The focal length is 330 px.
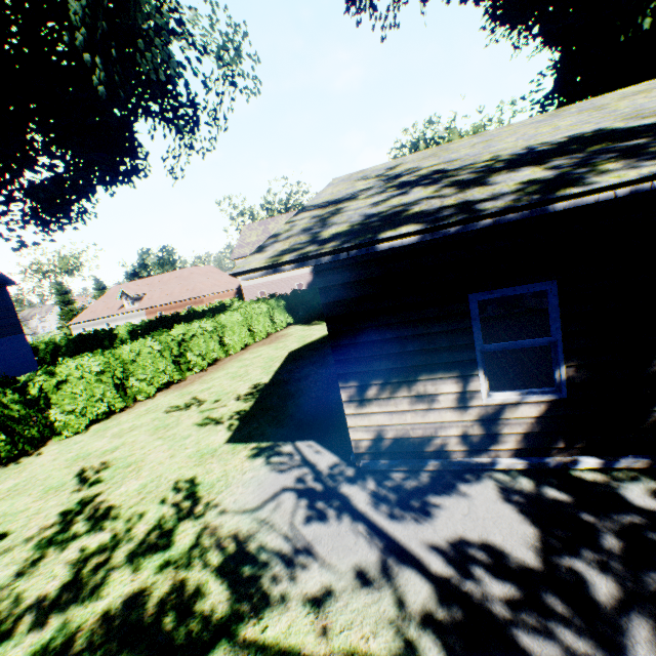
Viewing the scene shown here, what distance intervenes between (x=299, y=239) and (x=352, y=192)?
272 cm

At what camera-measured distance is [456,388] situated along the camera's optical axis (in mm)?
4785

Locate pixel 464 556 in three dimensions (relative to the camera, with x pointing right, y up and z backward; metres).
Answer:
(1.53, -2.55, -3.66)

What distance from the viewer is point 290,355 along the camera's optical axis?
1486cm

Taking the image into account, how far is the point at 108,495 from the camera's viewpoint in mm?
6477

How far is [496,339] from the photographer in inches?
412

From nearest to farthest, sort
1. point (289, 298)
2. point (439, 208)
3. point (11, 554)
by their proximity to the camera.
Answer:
point (439, 208), point (11, 554), point (289, 298)

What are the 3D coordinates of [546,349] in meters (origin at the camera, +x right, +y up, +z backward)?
(5.88, -0.56, -8.81)

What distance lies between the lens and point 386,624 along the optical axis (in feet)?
10.3

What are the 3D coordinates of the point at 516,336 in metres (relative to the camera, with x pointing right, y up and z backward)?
(5.94, -0.28, -10.36)

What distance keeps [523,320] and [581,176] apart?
1017 cm

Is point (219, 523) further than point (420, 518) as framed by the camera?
Yes

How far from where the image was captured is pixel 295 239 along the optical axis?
4402 millimetres

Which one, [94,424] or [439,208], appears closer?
[439,208]

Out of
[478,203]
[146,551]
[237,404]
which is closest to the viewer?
[478,203]

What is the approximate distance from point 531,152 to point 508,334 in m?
7.27

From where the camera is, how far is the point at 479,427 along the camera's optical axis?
4824 mm

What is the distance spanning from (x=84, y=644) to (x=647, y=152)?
770cm

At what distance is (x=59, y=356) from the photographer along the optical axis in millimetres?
32688

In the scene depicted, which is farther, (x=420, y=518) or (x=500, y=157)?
(x=500, y=157)

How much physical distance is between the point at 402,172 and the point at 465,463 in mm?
5509

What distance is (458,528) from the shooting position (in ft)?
13.2

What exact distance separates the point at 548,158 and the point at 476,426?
12.1 feet
